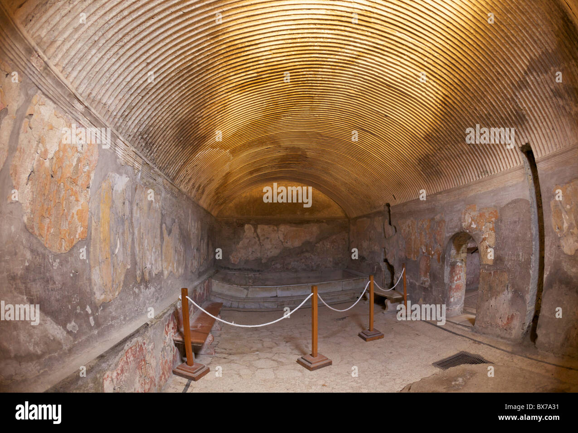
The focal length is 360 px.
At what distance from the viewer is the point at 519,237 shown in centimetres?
650

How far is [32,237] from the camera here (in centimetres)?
290

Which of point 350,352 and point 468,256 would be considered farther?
point 468,256

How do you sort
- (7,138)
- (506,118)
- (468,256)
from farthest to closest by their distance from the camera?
(468,256) → (506,118) → (7,138)

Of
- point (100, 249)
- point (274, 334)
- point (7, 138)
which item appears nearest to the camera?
point (7, 138)

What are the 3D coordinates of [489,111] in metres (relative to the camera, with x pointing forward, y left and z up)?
(5.98, -3.32, 1.74)

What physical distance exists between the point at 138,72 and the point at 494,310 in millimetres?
7170

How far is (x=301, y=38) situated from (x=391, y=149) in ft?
14.4

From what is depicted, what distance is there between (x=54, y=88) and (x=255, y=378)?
4.55 metres

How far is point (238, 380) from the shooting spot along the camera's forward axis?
5.42 meters

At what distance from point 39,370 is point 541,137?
710 cm

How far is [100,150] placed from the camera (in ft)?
13.1

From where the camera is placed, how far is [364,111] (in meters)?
7.35

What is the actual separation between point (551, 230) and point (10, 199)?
6.90m

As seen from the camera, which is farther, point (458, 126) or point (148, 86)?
point (458, 126)

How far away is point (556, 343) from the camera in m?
5.51

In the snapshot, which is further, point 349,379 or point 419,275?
point 419,275

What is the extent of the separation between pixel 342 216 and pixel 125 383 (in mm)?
12823

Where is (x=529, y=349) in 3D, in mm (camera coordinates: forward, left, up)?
(5928, -3949, -2184)

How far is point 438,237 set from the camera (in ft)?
29.3

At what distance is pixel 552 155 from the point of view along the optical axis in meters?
5.64

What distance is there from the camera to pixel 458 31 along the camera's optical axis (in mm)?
4803

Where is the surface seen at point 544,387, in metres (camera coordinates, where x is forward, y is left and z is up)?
(4.69, -3.32, -2.22)
